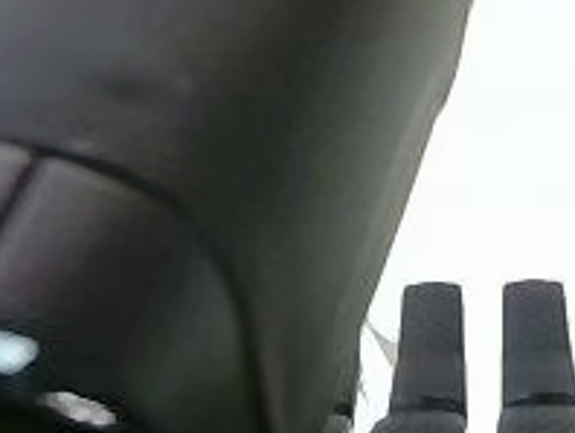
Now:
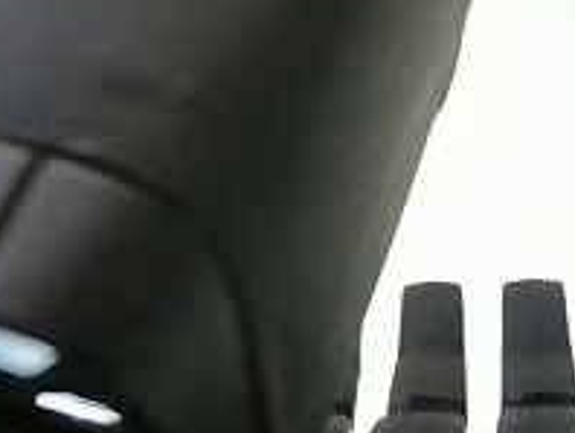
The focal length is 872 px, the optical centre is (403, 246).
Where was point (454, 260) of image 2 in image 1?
[526, 179]
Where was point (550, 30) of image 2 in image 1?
out of view
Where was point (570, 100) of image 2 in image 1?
out of view
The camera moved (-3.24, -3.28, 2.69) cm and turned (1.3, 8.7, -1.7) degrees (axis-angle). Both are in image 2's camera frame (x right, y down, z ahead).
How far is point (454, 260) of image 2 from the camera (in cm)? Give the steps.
Same point in image 1: (526, 179)
Lens distortion: small
Without the rotation = (526, 179) rotated by (-1.3, -8.7, 1.7) degrees = (394, 201)
Shift in x = 394 - 454 = -60 px
Pixels from centre = 394 - 403 = -9 px
Depth = (focal length * move right - pixels from centre * move ahead) / shift = (872 * (-3.24) - (-9) * 2.69) / (-60) = (-2825.28 - (-24.21)) / (-60) = -2801.07 / (-60) = 46.7 cm
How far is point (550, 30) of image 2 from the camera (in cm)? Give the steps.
Same point in image 1: out of view, so can't triangulate
Depth ~ 39.8 cm
